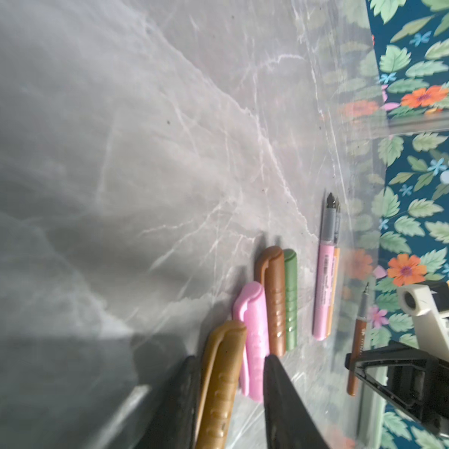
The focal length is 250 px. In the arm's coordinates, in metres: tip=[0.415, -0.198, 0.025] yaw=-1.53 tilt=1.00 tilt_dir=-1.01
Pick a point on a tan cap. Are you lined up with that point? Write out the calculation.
Tan cap: at (222, 388)
Where the gripper would land, going straight down: (201, 359)
Offset right in the image ≈ 0.001 m
Offset up in the image ≈ -0.008 m
Image right, in the arm's axes = (cos(yaw), sin(yaw)) = (cos(-1.53), sin(-1.53)) = (0.041, -0.999)
Image up, in the arm's axes = (-sin(yaw), cos(yaw)) = (0.999, 0.041)
Move = offset right × image right + offset up × image up = 0.001 × (0.041, -0.999) + (-0.008) × (0.999, 0.041) = (-0.008, -0.001) m
New position = tip + move = (0.415, -0.198) + (-0.008, -0.001) = (0.407, -0.199) m
Distance to move = √((-0.008)² + (-0.001)²) = 0.008 m
Lined up (within 0.02 m)? 0.008 < 0.02, so yes
